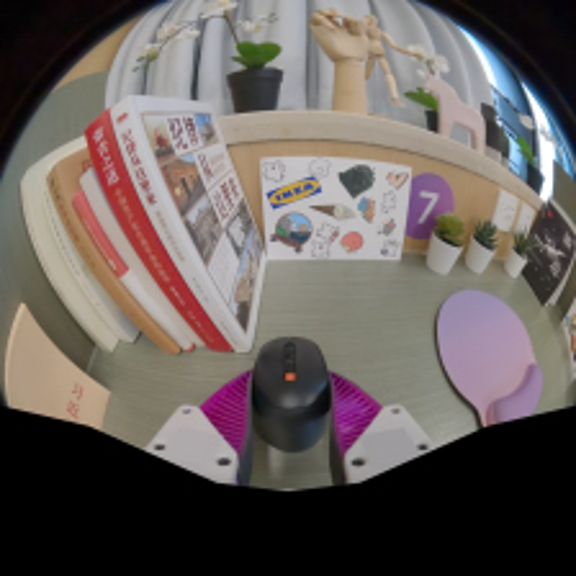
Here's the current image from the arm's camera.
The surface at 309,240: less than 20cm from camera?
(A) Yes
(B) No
(B)
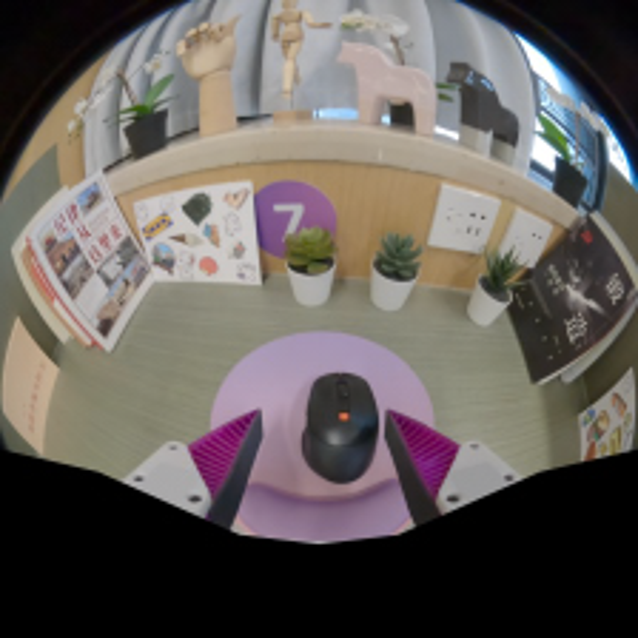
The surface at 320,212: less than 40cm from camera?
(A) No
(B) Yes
(B)
